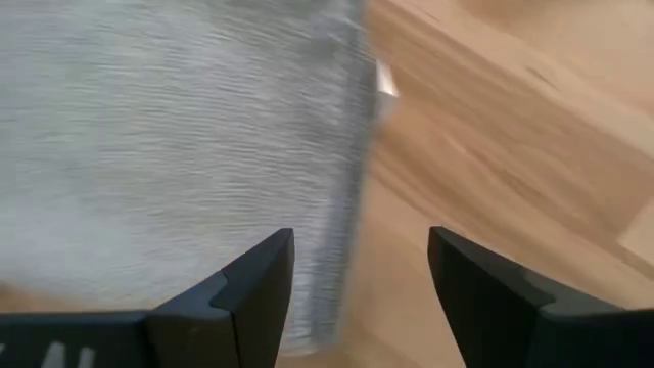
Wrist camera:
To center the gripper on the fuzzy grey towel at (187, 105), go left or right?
Left.

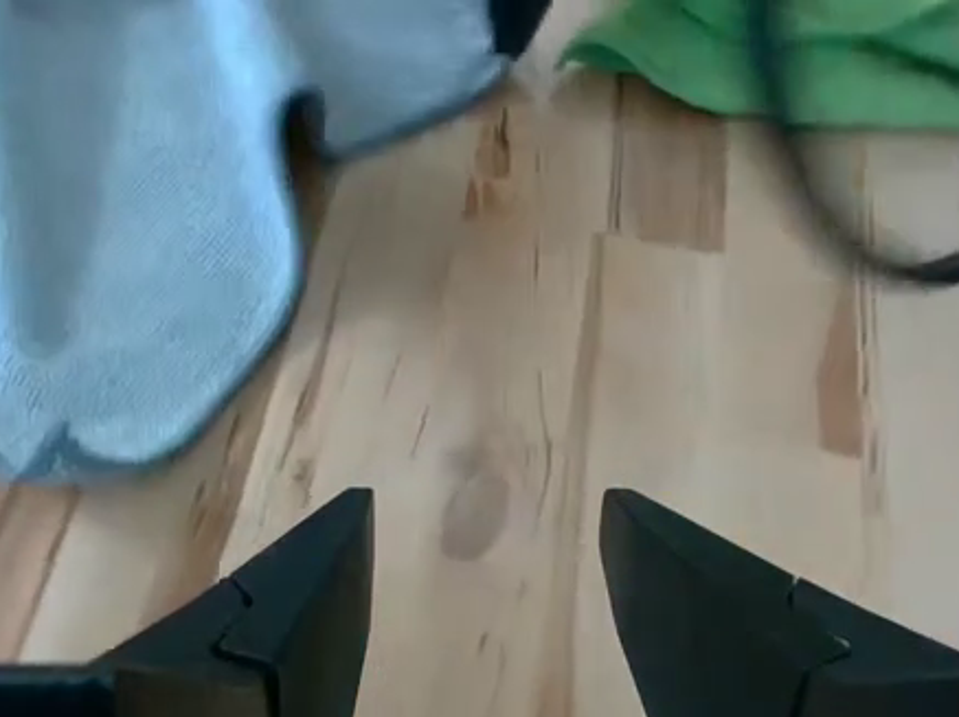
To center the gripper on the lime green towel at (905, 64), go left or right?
Right.

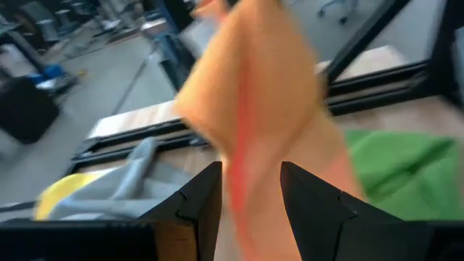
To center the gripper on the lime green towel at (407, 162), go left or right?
Right.

